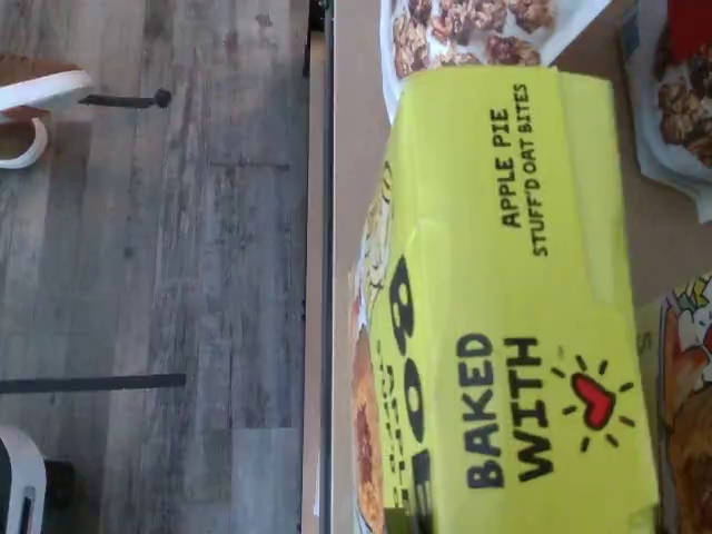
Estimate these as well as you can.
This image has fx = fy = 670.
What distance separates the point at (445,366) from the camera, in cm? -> 12 centimetres
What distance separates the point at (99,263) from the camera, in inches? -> 40 inches
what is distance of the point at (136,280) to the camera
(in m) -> 1.02 metres
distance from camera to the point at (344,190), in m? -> 0.31 metres
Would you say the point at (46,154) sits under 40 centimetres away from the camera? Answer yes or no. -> No
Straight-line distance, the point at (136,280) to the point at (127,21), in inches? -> 19 inches
